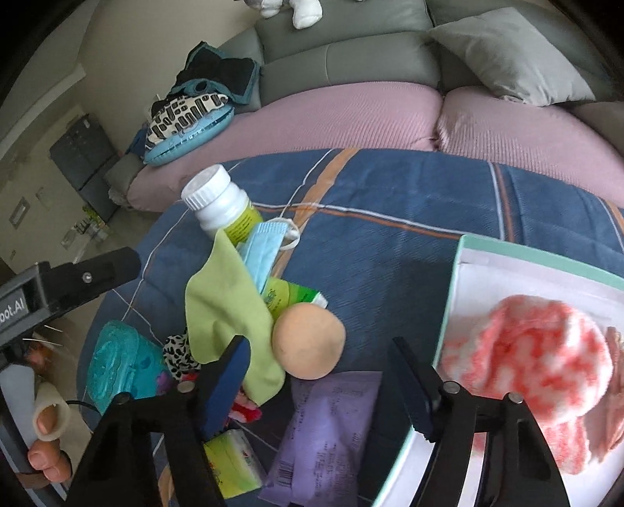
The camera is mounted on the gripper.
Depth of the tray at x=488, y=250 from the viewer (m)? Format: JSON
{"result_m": 0.141}

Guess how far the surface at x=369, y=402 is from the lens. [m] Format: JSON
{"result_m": 0.126}

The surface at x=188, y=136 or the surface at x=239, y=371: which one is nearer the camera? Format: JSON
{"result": "surface at x=239, y=371"}

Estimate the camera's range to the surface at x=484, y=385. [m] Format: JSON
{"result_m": 0.097}

